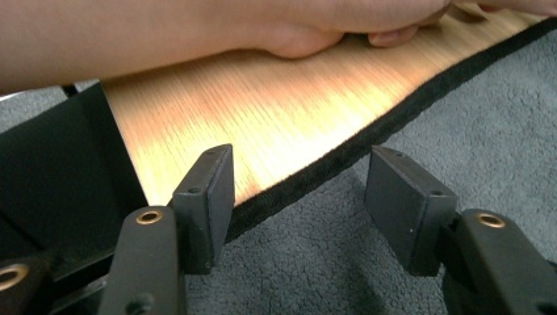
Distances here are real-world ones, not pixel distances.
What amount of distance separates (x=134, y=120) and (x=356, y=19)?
114mm

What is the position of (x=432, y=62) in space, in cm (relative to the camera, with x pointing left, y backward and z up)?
(-8.6, -15.8, 5.3)

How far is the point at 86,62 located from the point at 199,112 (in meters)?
0.054

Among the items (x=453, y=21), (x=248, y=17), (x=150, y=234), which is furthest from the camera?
(x=453, y=21)

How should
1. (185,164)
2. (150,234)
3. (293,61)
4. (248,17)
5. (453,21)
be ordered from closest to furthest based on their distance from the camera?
(150,234)
(185,164)
(248,17)
(293,61)
(453,21)

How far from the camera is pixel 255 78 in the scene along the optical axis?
0.141 metres

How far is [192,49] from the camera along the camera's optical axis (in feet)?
0.438

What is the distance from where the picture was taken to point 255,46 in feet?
0.467

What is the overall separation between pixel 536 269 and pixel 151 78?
15.5 centimetres

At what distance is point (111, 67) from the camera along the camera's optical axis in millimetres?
130

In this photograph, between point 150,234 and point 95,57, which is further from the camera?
point 95,57

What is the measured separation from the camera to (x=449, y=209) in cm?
7.1

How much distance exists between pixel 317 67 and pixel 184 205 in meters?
0.106

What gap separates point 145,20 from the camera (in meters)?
0.117

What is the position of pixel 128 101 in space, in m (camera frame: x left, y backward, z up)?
(0.068, -0.129, 0.025)

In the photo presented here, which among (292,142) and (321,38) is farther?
(321,38)

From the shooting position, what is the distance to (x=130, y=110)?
4.96 inches

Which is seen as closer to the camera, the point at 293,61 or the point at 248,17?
the point at 248,17

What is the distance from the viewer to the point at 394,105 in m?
0.140

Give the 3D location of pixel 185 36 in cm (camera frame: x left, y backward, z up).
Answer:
(4.1, -12.6, 5.4)

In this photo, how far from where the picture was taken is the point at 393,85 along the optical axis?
5.83 inches

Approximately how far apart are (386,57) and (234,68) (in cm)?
8.5

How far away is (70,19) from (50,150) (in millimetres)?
110
